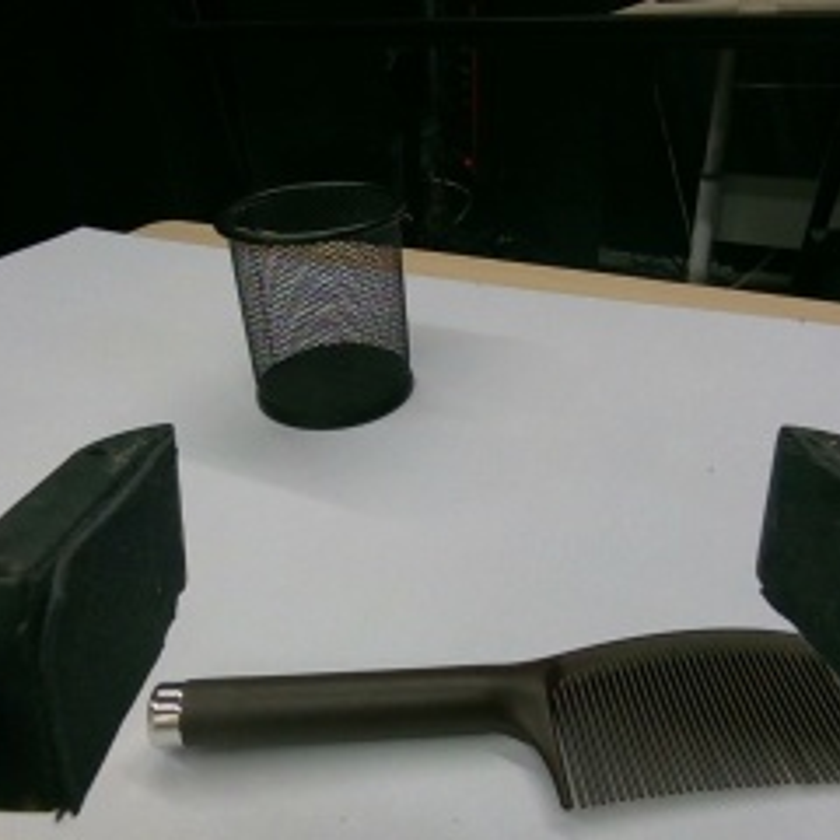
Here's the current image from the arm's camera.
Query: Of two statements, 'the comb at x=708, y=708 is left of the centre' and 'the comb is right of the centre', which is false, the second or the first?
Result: The first
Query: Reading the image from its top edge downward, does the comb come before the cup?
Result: No
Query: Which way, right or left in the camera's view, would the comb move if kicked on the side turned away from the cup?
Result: Left
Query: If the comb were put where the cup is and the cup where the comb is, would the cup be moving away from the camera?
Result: No
